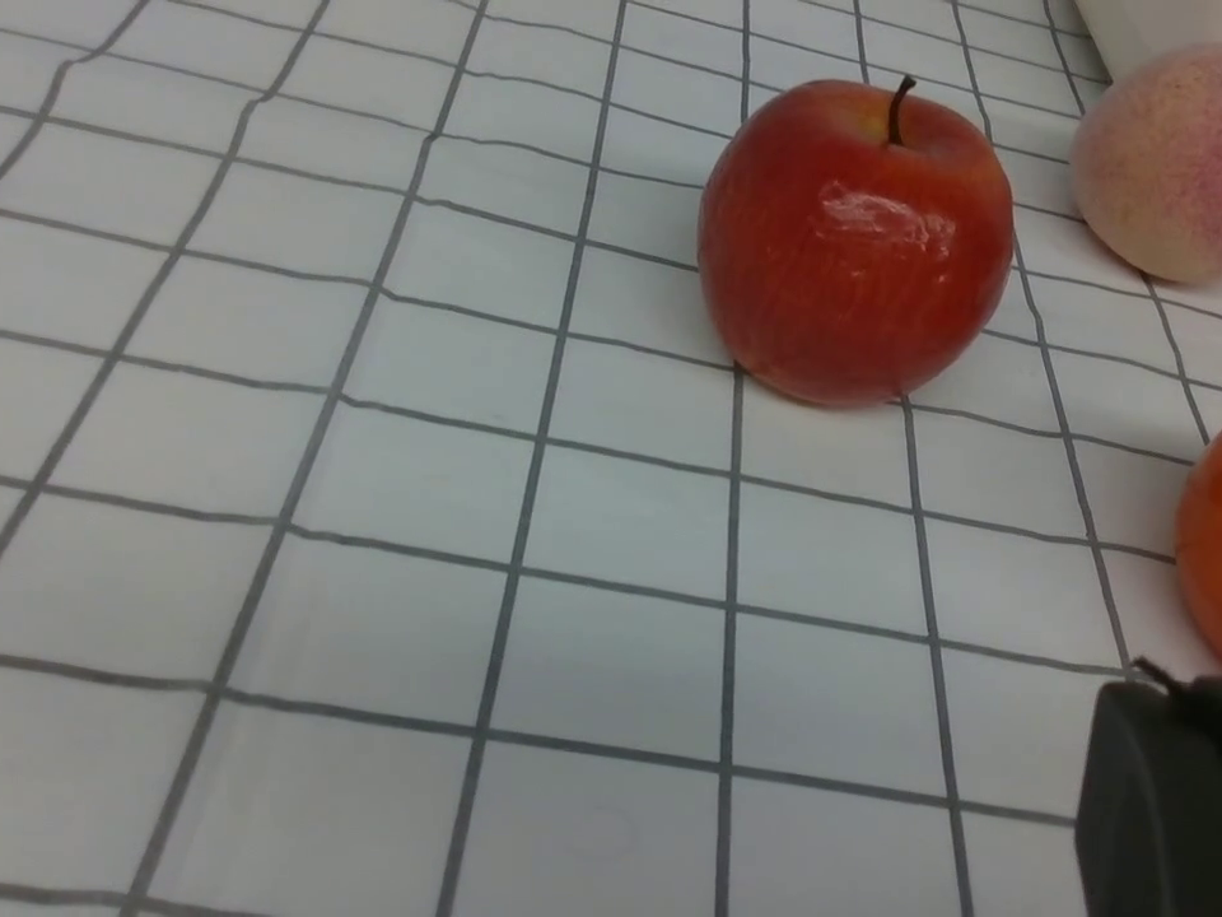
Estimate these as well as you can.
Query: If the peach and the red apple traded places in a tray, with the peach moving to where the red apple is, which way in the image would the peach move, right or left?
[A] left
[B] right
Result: A
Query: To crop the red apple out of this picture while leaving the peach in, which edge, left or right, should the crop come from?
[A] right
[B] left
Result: B
